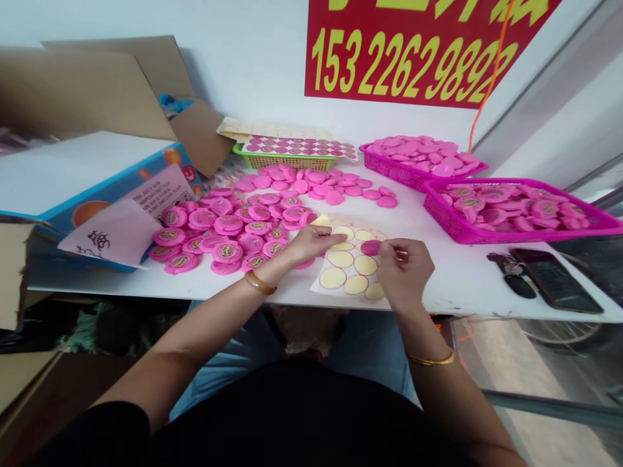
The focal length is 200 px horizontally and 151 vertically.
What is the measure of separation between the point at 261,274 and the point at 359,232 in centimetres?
19.6

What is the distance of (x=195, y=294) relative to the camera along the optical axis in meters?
0.356

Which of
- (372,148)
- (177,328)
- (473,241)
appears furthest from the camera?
(372,148)

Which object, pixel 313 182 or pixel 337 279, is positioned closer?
pixel 337 279

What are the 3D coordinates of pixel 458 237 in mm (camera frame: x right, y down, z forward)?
(337, 12, 471)

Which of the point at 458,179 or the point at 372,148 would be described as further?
the point at 372,148

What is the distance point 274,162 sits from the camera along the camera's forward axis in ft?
2.154

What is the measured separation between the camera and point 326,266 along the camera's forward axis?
29.0 centimetres

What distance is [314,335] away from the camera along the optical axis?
952 mm

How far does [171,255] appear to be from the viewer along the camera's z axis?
0.399 m

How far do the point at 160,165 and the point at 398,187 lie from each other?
0.635 meters

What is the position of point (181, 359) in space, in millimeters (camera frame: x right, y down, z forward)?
(-151, 194, 236)

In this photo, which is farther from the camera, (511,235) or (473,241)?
(473,241)

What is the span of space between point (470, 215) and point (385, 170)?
372 mm

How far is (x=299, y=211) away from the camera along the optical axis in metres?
0.491

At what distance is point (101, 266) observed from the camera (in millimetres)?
373

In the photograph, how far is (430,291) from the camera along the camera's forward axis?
0.383 meters

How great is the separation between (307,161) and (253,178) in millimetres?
190

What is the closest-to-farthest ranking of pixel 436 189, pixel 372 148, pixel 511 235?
pixel 511 235, pixel 436 189, pixel 372 148

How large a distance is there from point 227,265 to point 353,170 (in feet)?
2.013

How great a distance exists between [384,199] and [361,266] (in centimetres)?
36.8

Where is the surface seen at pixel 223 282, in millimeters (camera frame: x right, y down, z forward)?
(-160, 119, 370)

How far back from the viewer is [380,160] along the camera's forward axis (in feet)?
2.217
